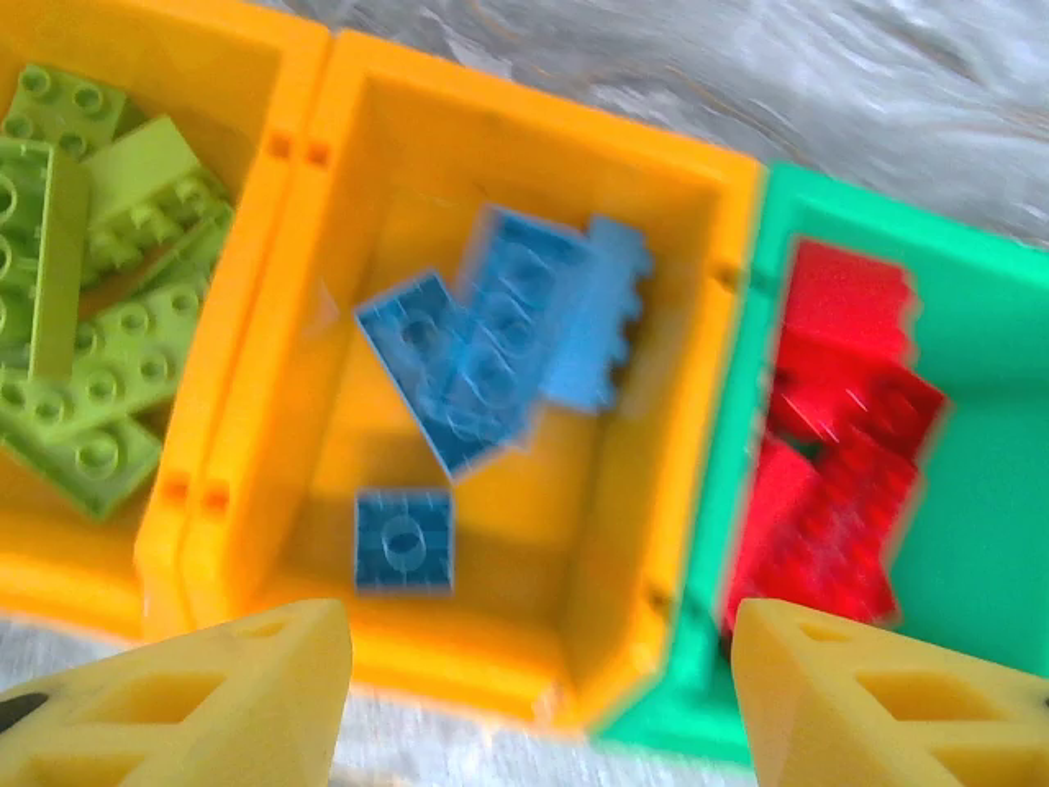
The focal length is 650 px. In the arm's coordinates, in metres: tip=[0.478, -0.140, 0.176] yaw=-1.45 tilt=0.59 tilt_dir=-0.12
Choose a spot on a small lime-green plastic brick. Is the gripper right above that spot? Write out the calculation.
Small lime-green plastic brick: at (41, 181)
Spot straight below the gripper: (481, 538)
Gap right in the image ≈ -0.126 m
Gap up in the image ≈ 0.104 m
Image right, in the arm's axes = (cos(yaw), sin(yaw)) = (cos(-1.45), sin(-1.45)) = (0.121, -0.993)
Image up, in the arm's axes = (-sin(yaw), cos(yaw)) = (0.993, 0.121)
Move = gap right * image right + gap up * image up = -0.126 * (0.121, -0.993) + 0.104 * (0.993, 0.121) = (0.088, 0.138) m
Target = tip + move = (0.478, -0.140) + (0.088, 0.138) = (0.566, -0.002) m
Distance to move = sqrt(0.088^2 + 0.138^2) = 0.164 m
Lined up (within 0.02 m)? 0.164 >= 0.02, so no
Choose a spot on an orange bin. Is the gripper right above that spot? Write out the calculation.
Orange bin: at (227, 66)
Spot straight below the gripper: (481, 538)
Gap right in the image ≈ -0.074 m
Gap up in the image ≈ 0.134 m
Image right, in the arm's axes = (cos(yaw), sin(yaw)) = (cos(-1.45), sin(-1.45)) = (0.121, -0.993)
Image up, in the arm's axes = (-sin(yaw), cos(yaw)) = (0.993, 0.121)
Move = gap right * image right + gap up * image up = -0.074 * (0.121, -0.993) + 0.134 * (0.993, 0.121) = (0.124, 0.090) m
Target = tip + move = (0.478, -0.140) + (0.124, 0.090) = (0.602, -0.050) m
Distance to move = sqrt(0.124^2 + 0.090^2) = 0.153 m
Lined up (within 0.02 m)? 0.153 >= 0.02, so no
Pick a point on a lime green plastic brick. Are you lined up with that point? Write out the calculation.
Lime green plastic brick: at (151, 184)
Spot straight below the gripper: (481, 538)
Gap right in the image ≈ -0.106 m
Gap up in the image ≈ 0.113 m
Image right, in the arm's axes = (cos(yaw), sin(yaw)) = (cos(-1.45), sin(-1.45)) = (0.121, -0.993)
Image up, in the arm's axes = (-sin(yaw), cos(yaw)) = (0.993, 0.121)
Move = gap right * image right + gap up * image up = -0.106 * (0.121, -0.993) + 0.113 * (0.993, 0.121) = (0.099, 0.119) m
Target = tip + move = (0.478, -0.140) + (0.099, 0.119) = (0.577, -0.021) m
Distance to move = sqrt(0.099^2 + 0.119^2) = 0.155 m
Lined up (within 0.02 m)? 0.155 >= 0.02, so no
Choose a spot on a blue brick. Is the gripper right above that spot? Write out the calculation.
Blue brick: at (405, 536)
Spot straight below the gripper: (481, 538)
Gap right in the image ≈ -0.026 m
Gap up in the image ≈ 0.003 m
Image right, in the arm's axes = (cos(yaw), sin(yaw)) = (cos(-1.45), sin(-1.45)) = (0.121, -0.993)
Image up, in the arm's axes = (-sin(yaw), cos(yaw)) = (0.993, 0.121)
Move = gap right * image right + gap up * image up = -0.026 * (0.121, -0.993) + 0.003 * (0.993, 0.121) = (0.000, 0.026) m
Target = tip + move = (0.478, -0.140) + (0.000, 0.026) = (0.478, -0.114) m
Distance to move = sqrt(0.000^2 + 0.026^2) = 0.026 m
Lined up (within 0.02 m)? 0.026 >= 0.02, so no
